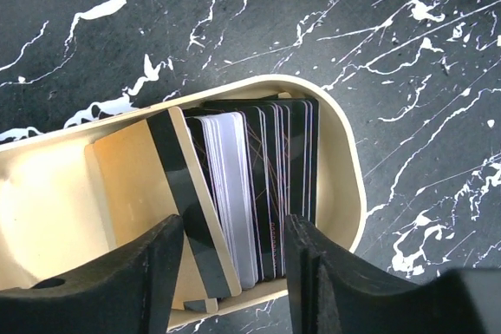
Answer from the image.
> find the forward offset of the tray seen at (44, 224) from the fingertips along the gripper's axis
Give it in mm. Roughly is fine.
19
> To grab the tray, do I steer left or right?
left
